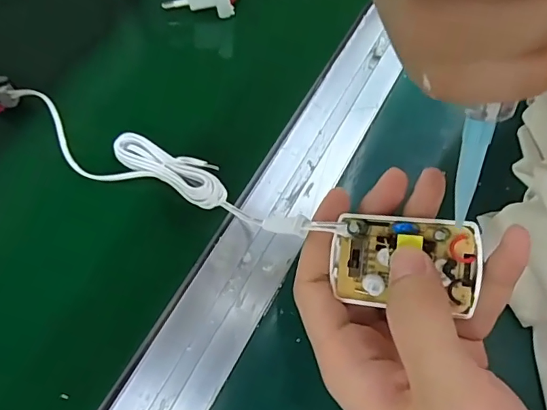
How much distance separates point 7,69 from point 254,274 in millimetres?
582

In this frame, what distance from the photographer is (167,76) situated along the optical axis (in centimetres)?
73.5

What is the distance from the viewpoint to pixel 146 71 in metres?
0.721

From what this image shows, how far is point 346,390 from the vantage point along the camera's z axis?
17.5cm

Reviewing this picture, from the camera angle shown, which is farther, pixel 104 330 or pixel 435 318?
pixel 104 330

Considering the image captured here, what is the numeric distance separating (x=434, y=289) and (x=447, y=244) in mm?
31

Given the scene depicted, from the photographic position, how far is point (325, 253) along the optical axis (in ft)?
0.684

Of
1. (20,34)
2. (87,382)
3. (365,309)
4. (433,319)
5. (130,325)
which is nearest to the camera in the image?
(433,319)

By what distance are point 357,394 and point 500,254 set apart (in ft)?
0.250

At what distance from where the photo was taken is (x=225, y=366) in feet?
0.735

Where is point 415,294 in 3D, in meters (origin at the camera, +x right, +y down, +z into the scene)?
(0.049, 0.031, 0.163)

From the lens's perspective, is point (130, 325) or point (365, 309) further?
point (130, 325)

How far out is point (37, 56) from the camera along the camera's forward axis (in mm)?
657

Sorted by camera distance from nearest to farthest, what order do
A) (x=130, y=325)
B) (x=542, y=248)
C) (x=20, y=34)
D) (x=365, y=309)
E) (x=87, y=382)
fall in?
(x=365, y=309) < (x=542, y=248) < (x=87, y=382) < (x=130, y=325) < (x=20, y=34)

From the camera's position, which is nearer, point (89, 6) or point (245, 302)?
point (245, 302)

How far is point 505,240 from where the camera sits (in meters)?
0.178

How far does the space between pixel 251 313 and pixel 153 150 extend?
108 millimetres

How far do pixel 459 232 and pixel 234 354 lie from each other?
11.9 cm

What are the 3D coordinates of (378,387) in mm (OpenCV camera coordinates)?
(38, 66, 169)

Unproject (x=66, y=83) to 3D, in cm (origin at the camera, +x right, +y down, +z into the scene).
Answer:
(-30.2, -17.7, 68.5)

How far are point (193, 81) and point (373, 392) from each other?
0.660m

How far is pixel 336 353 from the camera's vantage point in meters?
0.181

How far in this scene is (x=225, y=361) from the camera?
8.88 inches
